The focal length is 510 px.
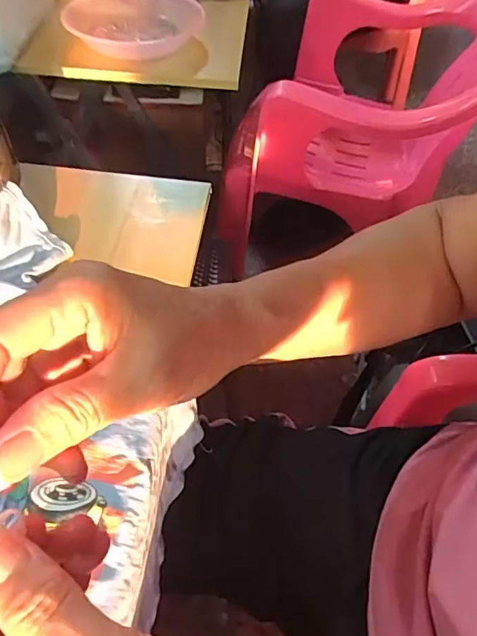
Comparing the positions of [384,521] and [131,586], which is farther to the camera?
[384,521]

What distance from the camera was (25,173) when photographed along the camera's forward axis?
0.53 meters

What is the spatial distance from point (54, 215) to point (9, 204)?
0.133 ft

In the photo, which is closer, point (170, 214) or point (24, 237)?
point (24, 237)

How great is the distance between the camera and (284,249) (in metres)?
1.18

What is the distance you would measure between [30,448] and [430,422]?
0.40 m

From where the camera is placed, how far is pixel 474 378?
1.453ft

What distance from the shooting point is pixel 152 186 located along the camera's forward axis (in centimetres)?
51.9

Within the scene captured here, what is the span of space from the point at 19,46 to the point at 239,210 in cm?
51.4

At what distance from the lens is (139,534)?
30.7cm

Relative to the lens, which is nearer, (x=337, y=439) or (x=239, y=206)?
(x=337, y=439)

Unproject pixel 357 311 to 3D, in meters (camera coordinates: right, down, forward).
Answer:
(0.072, -0.004, 0.312)

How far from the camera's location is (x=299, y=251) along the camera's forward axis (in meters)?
1.19

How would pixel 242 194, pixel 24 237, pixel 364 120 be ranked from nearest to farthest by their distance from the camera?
pixel 24 237 < pixel 364 120 < pixel 242 194

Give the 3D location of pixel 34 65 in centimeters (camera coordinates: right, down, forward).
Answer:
(-27.7, -34.3, 69.2)

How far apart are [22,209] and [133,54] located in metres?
0.34

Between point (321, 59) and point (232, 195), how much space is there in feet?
1.34

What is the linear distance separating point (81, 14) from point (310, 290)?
654mm

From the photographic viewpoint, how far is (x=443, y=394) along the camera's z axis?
456mm

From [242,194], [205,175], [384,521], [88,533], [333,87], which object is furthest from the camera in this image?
[205,175]

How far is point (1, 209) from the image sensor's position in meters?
0.46

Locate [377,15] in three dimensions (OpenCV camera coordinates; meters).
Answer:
(0.279, -0.610, 1.037)

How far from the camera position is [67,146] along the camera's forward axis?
954 millimetres
